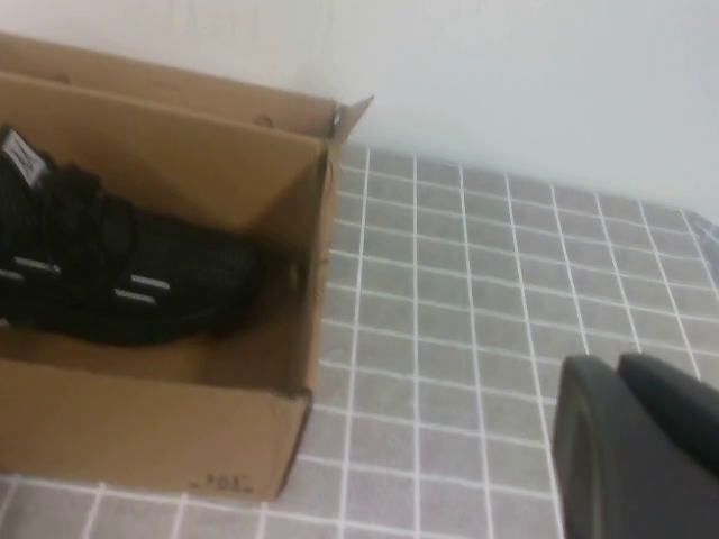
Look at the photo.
Find the distance between the point at column 219, row 326 and the point at column 603, row 352. Measure in centimeters.
It's about 28.2 centimetres.
Estimate the distance from the camera to the point at column 74, row 322. Measure in centimeters.
The depth is 43.2 centimetres.
How far from the camera would you say the point at column 82, row 330 is, in centimeters?
Estimated at 43.5 centimetres.
If I'm looking through this camera, how far away is the point at column 570, row 473, in centimeters?
That's 10.9 centimetres.
The point at column 603, row 352 is how far from the camera, in centimeters?
It's 50.6 centimetres away.
Q: distance between the point at column 694, row 519 and the point at column 74, row 322, in centimeters?
They're about 41.9 centimetres apart.
Could you tell me how far apart the point at column 260, row 308 and the point at column 570, row 473 really are, in centimeters?
It comes to 38.8 centimetres.
what is distance of the point at column 694, row 519 to the camera
Measure in centimeters.
It's about 7.0 centimetres away.
